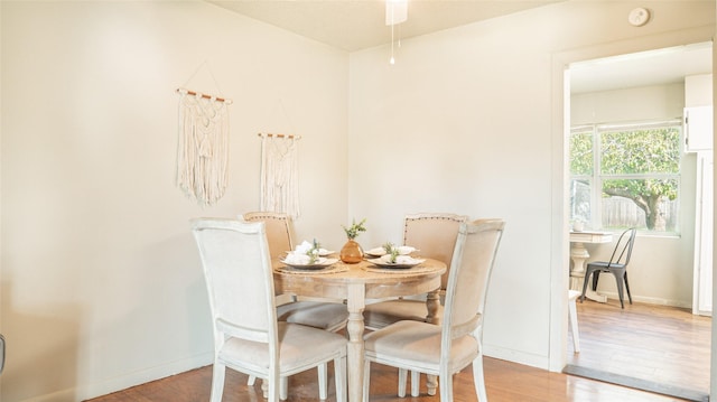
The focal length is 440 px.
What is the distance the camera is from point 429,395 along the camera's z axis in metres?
2.57

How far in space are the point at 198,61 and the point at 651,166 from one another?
4.94 meters

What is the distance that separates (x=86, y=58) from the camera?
2.47 meters

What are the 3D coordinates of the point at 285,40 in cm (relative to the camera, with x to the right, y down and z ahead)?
(-59, -129, 356)

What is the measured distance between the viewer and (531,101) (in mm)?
3107

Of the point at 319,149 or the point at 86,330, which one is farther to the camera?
the point at 319,149

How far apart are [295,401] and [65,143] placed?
1.89 metres

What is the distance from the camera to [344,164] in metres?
4.15

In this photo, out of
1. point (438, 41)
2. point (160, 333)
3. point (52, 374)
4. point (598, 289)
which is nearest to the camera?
point (52, 374)

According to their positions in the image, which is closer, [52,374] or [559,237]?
[52,374]

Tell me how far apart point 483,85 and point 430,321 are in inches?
70.9

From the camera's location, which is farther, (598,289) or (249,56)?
(598,289)

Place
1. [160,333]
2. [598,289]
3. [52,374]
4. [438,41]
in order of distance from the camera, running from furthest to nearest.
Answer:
[598,289]
[438,41]
[160,333]
[52,374]

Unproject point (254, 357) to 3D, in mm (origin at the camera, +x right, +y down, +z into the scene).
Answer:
(-451, 682, 1931)

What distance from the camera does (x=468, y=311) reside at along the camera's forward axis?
6.81 ft

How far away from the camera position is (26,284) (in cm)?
227

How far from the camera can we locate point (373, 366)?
3020mm

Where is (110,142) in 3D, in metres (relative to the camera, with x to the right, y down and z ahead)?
(-1.43, -0.34, 2.56)

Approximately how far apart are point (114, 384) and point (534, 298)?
273cm

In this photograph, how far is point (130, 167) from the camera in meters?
2.66

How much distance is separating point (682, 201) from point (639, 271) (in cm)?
91

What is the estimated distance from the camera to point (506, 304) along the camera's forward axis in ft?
10.6

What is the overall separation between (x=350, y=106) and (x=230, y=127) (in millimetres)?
1351
